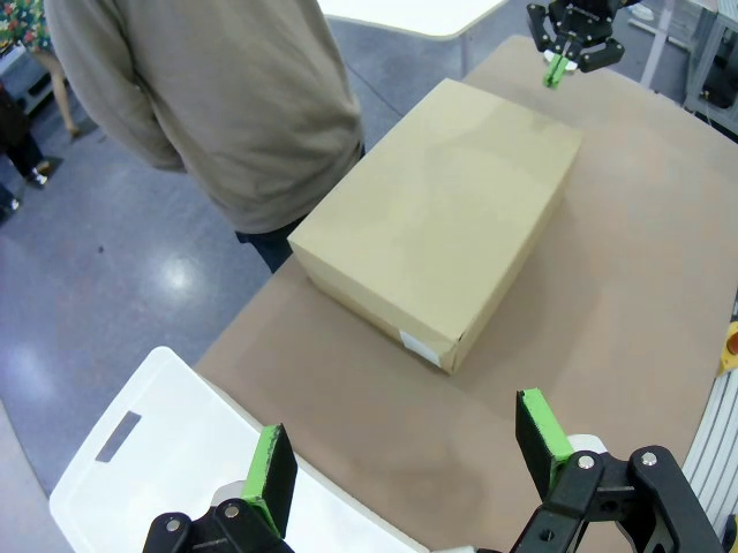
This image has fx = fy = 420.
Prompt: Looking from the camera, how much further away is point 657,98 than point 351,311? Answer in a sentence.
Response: It's 118 mm deeper.

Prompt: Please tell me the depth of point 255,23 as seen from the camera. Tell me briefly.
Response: Looks like 466 mm.

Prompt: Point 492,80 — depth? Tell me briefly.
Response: Roughly 712 mm from the viewpoint.

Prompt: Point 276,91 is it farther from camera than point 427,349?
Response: yep

